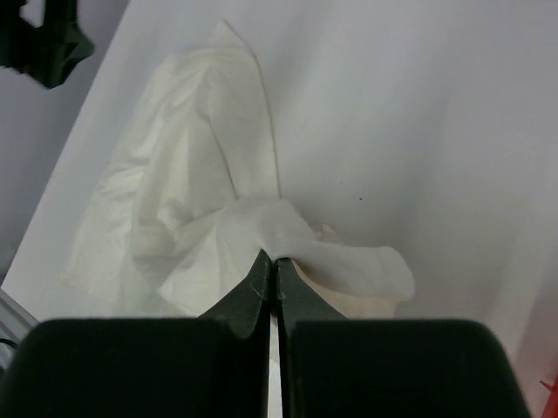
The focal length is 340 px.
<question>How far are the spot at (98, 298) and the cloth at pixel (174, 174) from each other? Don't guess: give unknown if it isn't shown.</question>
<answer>~0.213 m</answer>
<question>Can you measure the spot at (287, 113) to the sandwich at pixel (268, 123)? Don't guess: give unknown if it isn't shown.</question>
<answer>unknown</answer>
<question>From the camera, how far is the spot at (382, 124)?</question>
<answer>~0.379 m</answer>
